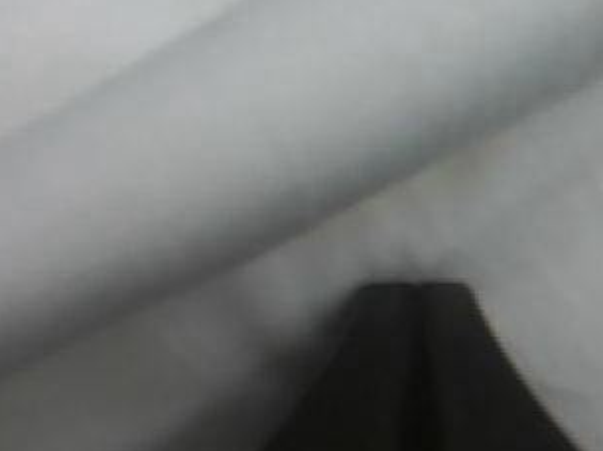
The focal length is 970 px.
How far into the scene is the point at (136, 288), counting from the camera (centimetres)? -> 10.7 cm
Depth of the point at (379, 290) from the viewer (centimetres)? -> 11.5 cm
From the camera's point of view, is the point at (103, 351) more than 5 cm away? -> Yes
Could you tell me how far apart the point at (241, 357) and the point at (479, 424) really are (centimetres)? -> 4.1 cm
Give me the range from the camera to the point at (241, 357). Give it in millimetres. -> 121 mm
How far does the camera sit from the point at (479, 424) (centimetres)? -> 8.6 cm
